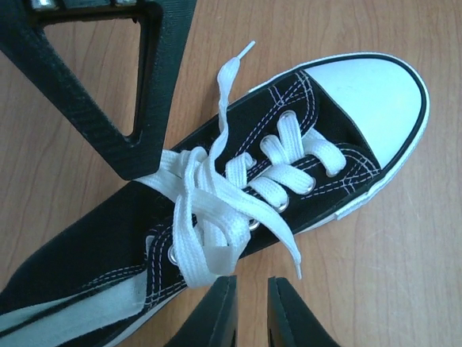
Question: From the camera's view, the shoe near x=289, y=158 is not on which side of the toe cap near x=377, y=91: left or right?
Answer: Right

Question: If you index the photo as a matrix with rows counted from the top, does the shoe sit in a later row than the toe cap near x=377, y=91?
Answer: Yes

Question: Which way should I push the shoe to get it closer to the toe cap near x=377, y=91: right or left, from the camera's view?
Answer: Right

